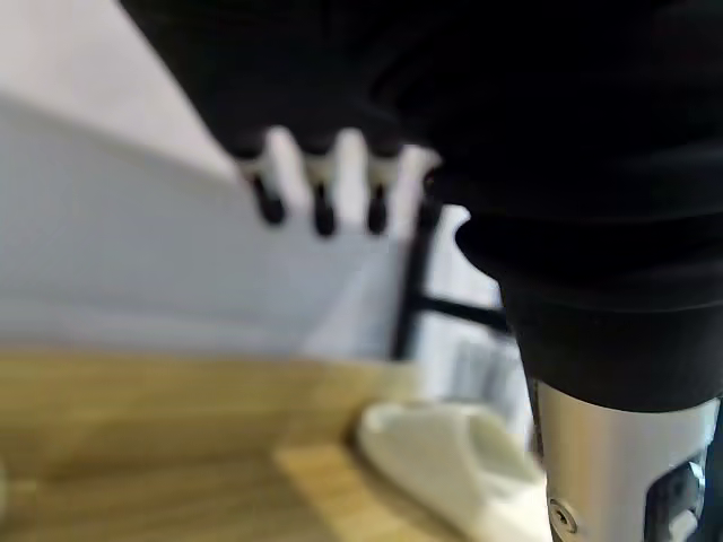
farther target (the surface at (363,132), the surface at (664,271)): surface at (363,132)
real distance the surface at (340,88) to the surface at (31,426) (mm): 262
the surface at (658,505) camera distance (mm): 94
